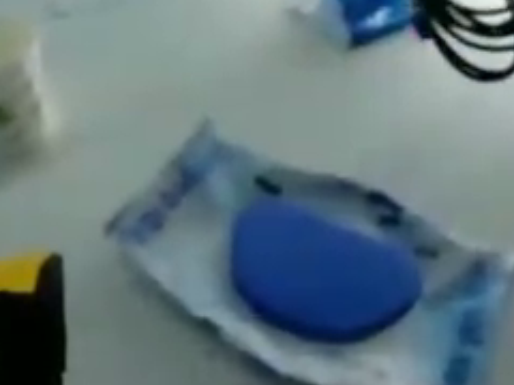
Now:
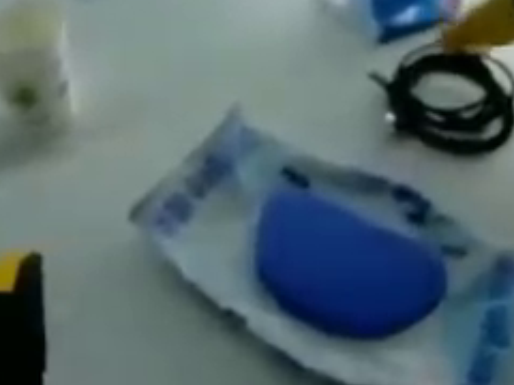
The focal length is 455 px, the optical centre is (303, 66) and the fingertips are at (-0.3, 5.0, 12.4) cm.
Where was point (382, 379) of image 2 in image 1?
[357, 383]
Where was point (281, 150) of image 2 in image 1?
[253, 160]
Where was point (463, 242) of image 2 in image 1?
[437, 244]
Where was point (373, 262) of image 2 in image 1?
[346, 266]
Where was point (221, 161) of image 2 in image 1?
[194, 173]
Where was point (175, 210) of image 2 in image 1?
[149, 222]
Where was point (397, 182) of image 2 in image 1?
[370, 188]
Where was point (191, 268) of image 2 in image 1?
[166, 278]
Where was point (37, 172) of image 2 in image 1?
[15, 189]
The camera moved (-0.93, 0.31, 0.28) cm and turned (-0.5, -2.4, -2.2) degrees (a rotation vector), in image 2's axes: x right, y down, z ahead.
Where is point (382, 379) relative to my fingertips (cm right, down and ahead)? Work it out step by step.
Same point in image 1: (357, 383)
Lens distortion: too large to triangulate
Depth by eye: about 16.6 cm
Right of the camera: about 3.5 cm
Down from the camera: about 14.0 cm
Offset = (right, down, depth) - fingertips = (3.5, 14.0, 16.6) - (-0.3, 5.0, 12.4) = (3.8, 9.0, 4.2) cm
Would closing now pinch that exact spot? no
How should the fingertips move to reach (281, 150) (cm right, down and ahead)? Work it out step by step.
Same point in image 1: (253, 160)
Lens distortion: too large to triangulate
Depth by eye: about 27.3 cm
Right of the camera = (x - centre x) * depth / focal length = (281 - 303) * 27.3 / 455 = -1.3 cm
Down from the camera = (y - centre y) * depth / focal length = (150 - 66) * 27.3 / 455 = 5.0 cm
Offset = (right, down, depth) - fingertips = (-1.3, 5.0, 27.3) - (-0.3, 5.0, 12.4) = (-1.0, 0.0, 14.9) cm
Would closing now pinch that exact spot? no
